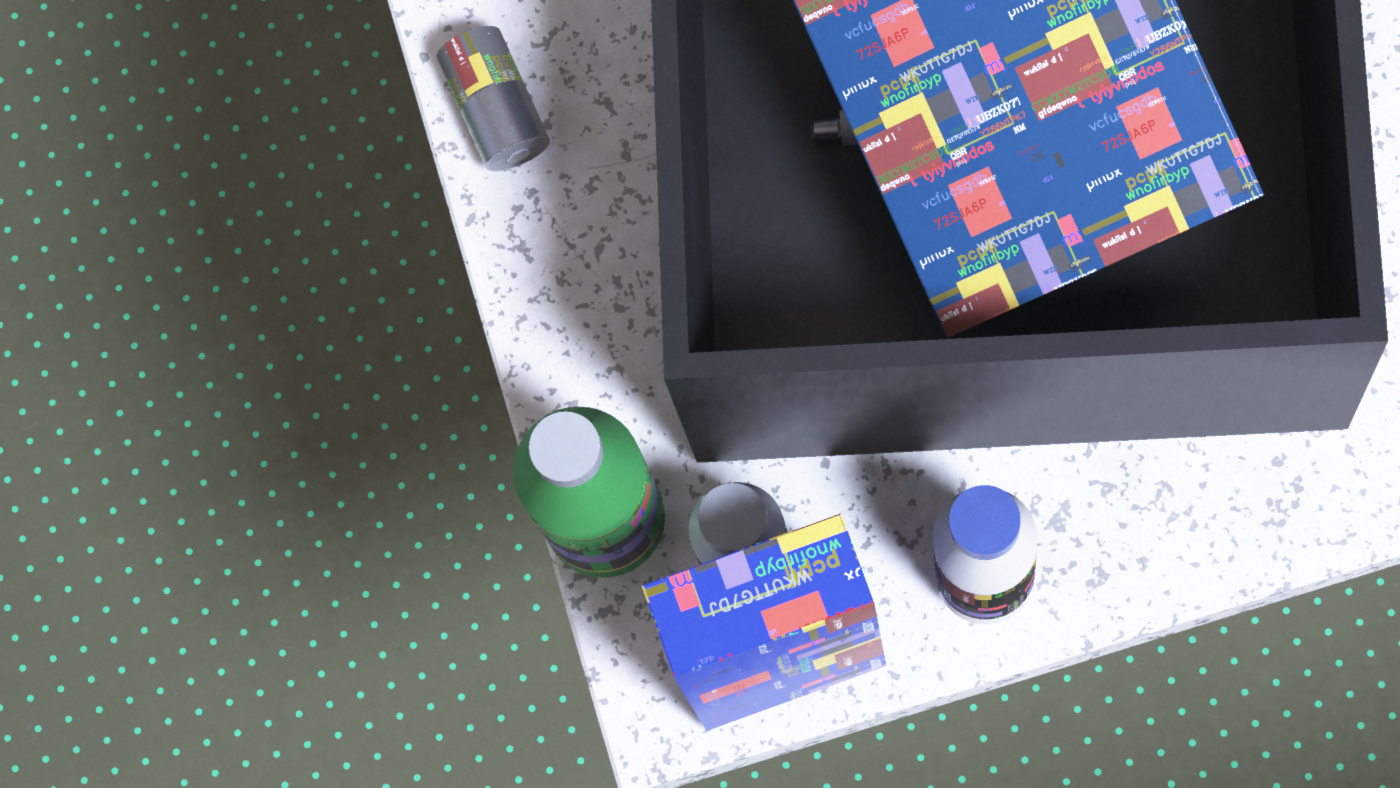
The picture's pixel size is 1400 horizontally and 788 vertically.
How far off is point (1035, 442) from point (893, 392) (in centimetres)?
13.2

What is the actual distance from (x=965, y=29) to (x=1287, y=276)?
0.214m

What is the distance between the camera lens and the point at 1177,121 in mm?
1508

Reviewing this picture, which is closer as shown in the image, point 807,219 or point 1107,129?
point 1107,129

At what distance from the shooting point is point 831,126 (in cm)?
165.2

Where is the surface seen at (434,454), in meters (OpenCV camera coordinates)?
(-0.181, 0.041, 2.396)

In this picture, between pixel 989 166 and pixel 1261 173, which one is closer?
pixel 989 166

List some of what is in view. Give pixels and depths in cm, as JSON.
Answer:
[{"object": "bottle", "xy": [589, 491], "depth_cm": 150.1}, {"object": "box", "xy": [768, 623], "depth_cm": 144.3}]

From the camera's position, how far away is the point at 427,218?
7.985ft

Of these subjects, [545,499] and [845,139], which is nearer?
[545,499]

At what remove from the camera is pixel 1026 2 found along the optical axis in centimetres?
152.1

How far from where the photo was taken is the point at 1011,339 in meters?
1.464

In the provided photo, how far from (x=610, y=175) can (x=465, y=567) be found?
29.39 inches

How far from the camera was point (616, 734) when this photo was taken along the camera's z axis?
161.2 cm

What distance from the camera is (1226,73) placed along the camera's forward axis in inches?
65.21

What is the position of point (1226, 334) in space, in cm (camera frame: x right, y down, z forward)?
(21.8, -2.5, 145.8)

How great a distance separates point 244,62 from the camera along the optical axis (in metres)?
2.470

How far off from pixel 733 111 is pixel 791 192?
0.049 m
